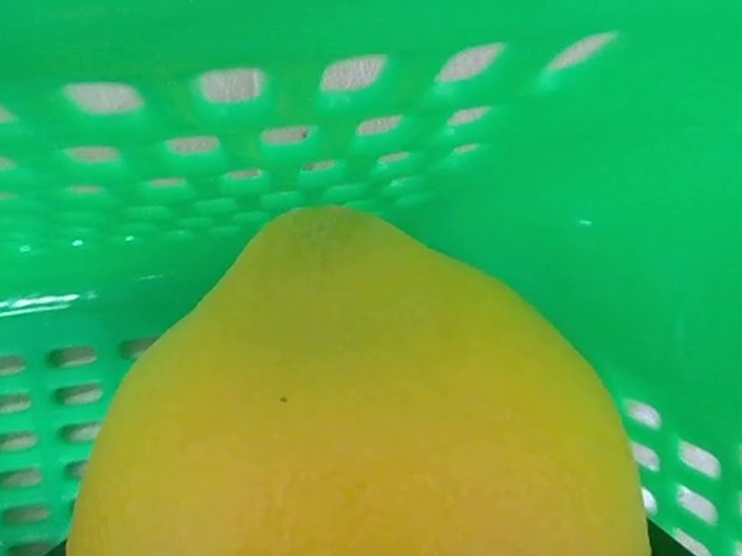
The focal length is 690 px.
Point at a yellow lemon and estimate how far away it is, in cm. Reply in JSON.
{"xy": [354, 499], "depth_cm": 6.7}
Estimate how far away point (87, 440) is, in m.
0.120
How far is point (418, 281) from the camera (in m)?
0.081
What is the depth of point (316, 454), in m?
0.068
